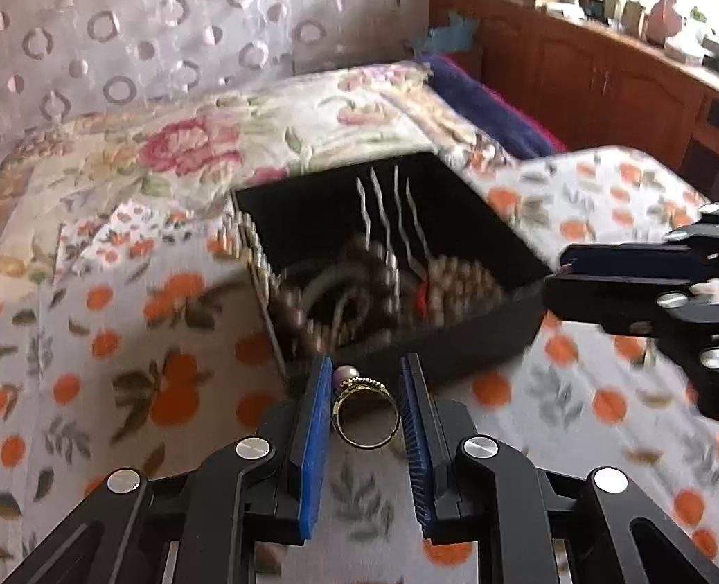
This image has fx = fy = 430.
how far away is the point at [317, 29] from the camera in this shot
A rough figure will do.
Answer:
175 centimetres
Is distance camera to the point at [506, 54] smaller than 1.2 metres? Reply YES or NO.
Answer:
NO
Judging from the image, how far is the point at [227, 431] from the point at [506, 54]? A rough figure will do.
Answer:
186 centimetres
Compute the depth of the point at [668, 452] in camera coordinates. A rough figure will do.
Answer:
17 centimetres
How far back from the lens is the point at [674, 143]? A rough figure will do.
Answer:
101 centimetres
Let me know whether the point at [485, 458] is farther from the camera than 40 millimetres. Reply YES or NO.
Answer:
YES
